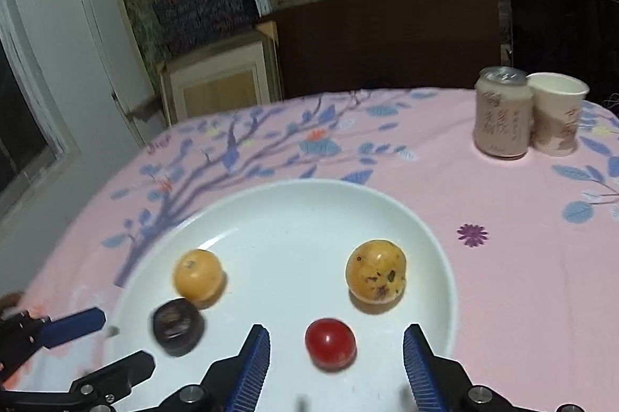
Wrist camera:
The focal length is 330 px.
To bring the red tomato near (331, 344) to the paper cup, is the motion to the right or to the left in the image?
right

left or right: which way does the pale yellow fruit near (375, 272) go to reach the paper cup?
right

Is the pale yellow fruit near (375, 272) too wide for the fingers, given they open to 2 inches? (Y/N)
N

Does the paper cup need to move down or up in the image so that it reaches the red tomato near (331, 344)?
down

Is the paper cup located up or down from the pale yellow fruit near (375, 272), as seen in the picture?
up

